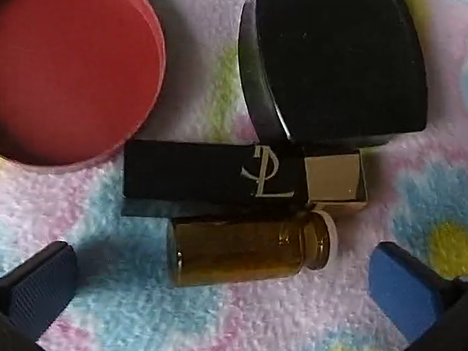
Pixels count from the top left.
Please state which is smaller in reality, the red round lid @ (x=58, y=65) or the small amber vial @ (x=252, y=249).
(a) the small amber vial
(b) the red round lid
a
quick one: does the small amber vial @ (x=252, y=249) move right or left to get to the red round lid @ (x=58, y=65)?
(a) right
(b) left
b
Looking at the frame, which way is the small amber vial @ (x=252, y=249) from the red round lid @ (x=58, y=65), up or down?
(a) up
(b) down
b
